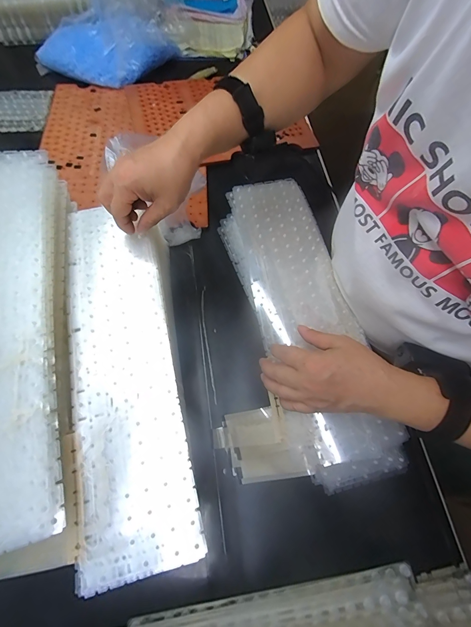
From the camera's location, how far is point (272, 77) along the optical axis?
33.2cm

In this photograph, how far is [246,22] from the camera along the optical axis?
2.618ft

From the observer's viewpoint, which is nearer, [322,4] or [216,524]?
[322,4]

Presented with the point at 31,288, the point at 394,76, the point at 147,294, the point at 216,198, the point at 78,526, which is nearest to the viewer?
the point at 394,76

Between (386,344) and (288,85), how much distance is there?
1.097 ft

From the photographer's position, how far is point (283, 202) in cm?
47.6

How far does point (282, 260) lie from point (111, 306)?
24.2 centimetres

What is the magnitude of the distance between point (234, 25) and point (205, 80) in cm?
23.7

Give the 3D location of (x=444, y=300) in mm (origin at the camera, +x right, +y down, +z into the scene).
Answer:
(197, -13, 278)

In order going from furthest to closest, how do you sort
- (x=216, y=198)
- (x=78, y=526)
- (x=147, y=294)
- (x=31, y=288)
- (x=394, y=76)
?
(x=216, y=198)
(x=147, y=294)
(x=31, y=288)
(x=78, y=526)
(x=394, y=76)

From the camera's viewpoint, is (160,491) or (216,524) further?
(216,524)

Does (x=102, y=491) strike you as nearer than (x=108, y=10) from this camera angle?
Yes

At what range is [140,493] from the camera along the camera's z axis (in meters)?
0.28

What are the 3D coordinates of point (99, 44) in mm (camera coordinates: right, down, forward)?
(-316, -627, 687)

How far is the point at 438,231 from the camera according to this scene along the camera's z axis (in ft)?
0.81

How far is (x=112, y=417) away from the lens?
31.0 centimetres

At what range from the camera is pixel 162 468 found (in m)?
0.29

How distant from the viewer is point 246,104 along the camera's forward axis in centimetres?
33.5

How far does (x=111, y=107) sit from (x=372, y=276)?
705 mm

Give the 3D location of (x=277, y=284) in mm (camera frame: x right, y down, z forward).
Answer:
(60, -42, 422)

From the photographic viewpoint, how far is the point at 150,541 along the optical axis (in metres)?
0.27

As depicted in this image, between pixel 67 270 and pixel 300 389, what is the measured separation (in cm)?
32.3

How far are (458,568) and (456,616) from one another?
0.07 meters
